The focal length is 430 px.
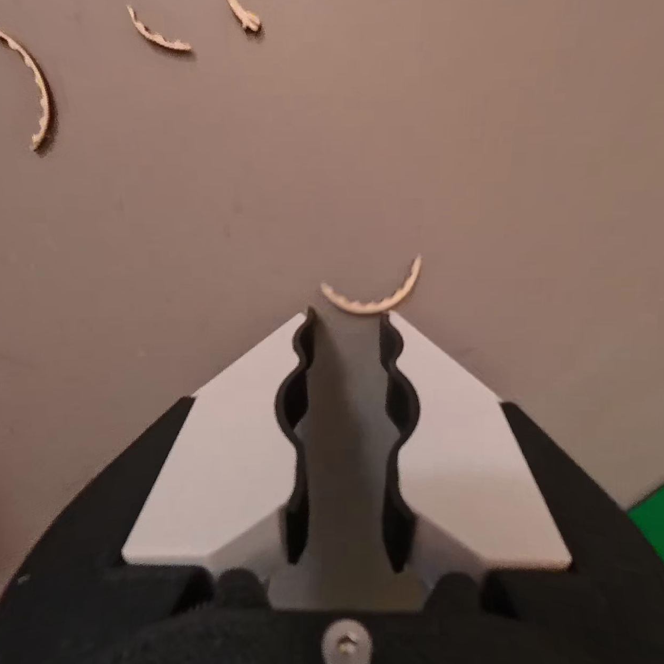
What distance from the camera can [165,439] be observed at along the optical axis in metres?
0.084

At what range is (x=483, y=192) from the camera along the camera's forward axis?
0.145 metres

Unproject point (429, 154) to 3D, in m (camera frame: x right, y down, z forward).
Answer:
(0.033, -0.058, 0.142)

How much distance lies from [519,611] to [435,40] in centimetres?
14.9

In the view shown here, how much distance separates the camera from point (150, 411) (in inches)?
6.63

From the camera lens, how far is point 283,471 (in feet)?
0.250

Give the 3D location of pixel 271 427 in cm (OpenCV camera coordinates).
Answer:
(-1.2, 1.9, 8.6)

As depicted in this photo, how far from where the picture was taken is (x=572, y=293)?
154 millimetres

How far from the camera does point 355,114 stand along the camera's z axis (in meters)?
0.139

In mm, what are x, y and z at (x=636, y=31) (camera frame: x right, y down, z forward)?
(94, -92, 132)

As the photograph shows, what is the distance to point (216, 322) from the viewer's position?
0.158m

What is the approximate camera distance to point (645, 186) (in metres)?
0.144

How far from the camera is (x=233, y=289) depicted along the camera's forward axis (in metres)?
0.155

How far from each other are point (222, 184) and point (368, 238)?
52 millimetres
